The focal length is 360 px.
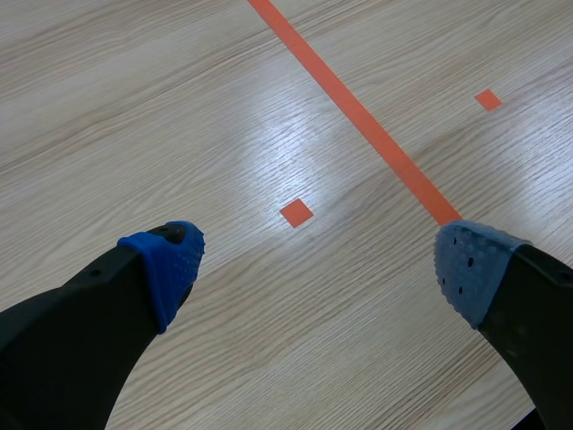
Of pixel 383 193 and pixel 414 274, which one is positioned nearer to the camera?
pixel 414 274

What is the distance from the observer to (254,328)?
0.861 ft

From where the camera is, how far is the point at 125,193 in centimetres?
30.4

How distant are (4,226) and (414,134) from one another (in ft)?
1.173

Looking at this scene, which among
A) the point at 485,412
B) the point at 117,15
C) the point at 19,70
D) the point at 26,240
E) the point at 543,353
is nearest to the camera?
the point at 543,353

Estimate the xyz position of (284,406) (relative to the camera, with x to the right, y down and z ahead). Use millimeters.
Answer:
(-1, 133, 243)

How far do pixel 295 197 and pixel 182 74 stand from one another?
170mm

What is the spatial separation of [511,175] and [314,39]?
0.743ft

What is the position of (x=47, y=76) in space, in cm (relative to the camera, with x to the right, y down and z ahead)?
(-23.2, -13.4, 35.0)

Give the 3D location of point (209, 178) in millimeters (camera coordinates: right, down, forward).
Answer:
(-66, -31, 308)

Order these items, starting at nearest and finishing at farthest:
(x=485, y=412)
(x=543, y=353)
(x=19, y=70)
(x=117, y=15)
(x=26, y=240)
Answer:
(x=543, y=353), (x=485, y=412), (x=26, y=240), (x=19, y=70), (x=117, y=15)

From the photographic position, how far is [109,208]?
0.299 meters

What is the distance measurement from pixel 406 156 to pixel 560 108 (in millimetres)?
160

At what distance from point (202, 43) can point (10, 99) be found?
0.189 metres

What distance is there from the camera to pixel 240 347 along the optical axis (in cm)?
25.8

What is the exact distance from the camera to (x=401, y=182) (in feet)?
0.995

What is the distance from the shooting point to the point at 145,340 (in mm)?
94

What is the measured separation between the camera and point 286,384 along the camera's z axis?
0.248 m

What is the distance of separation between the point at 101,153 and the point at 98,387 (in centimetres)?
28.5

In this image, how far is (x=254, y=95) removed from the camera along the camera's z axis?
1.111 feet

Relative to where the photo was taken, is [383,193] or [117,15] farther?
[117,15]

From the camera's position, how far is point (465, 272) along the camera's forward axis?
10.3cm

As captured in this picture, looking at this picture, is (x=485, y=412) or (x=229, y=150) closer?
(x=485, y=412)
